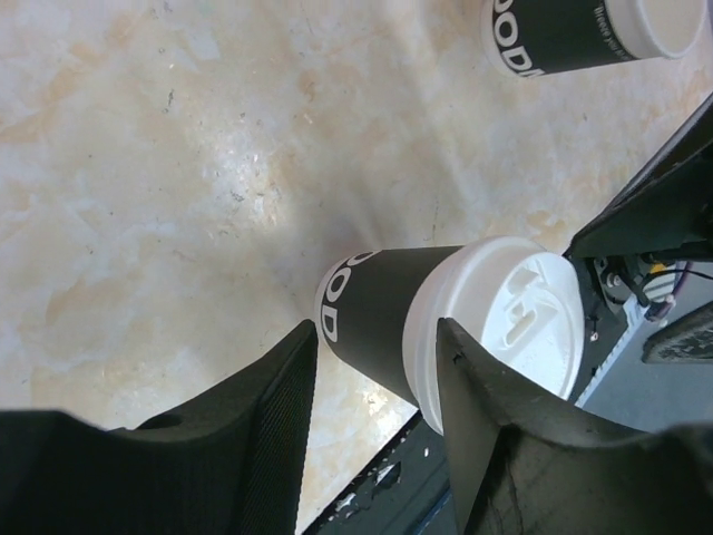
Query: In this image, which is closer: pixel (684, 90) or pixel (130, 311)?
Result: Pixel (130, 311)
Query: Find out if pixel (564, 219) is farther than 80 cm from the camera
Yes or no?
Result: No
Query: Give the 3D distance separating pixel (324, 139) and pixel (254, 247).
Result: Roughly 7.2 cm
Query: camera to pixel (203, 51) distance pls
Result: Roughly 22.7 cm
Query: Could you check if pixel (324, 139) is closer to the camera than 10 cm? Yes or no?
Result: No
Query: How far does pixel (420, 42) lie from the point of view of this shot?
Result: Roughly 29.7 cm
Query: Say the depth of pixel (254, 247).
Result: Roughly 24.8 cm
